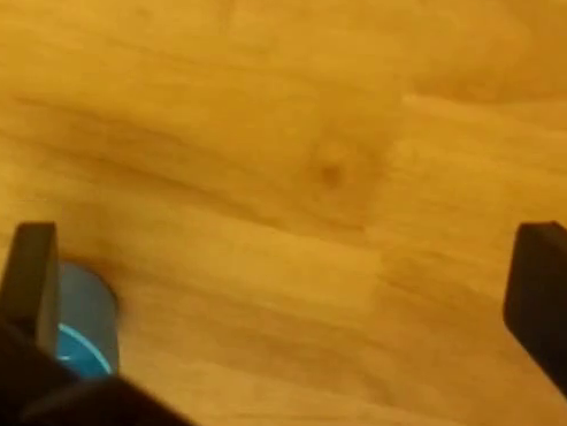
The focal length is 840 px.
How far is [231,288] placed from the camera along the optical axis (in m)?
0.40

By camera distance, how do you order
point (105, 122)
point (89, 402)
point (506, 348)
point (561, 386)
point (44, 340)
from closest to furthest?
point (89, 402) < point (44, 340) < point (561, 386) < point (105, 122) < point (506, 348)

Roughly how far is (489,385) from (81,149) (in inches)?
8.66

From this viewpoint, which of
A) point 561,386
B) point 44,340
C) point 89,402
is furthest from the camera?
point 561,386

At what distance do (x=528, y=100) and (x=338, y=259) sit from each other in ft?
0.35

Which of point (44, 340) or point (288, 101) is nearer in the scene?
point (44, 340)

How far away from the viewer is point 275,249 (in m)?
0.39

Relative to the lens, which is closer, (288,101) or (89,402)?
(89,402)

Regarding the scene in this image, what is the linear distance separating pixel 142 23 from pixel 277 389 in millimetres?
187

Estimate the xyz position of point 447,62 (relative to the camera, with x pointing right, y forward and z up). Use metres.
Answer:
(0.068, 0.370, 0.064)

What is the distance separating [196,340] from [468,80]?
17.1 cm

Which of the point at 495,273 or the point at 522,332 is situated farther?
the point at 495,273

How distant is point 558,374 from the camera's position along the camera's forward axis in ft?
0.51

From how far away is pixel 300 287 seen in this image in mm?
401

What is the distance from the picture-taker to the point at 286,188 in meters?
0.38

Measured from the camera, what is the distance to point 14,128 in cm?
36.6

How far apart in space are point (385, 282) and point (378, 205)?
0.123 ft

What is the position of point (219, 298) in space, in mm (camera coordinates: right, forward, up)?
(-31, 401, -40)

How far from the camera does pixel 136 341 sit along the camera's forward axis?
40.6 centimetres

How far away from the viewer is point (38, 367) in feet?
0.34

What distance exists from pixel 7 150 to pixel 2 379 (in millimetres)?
286

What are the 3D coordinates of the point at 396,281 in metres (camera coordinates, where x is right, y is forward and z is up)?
(0.050, 0.403, -0.031)

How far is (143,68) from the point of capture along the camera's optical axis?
1.184ft
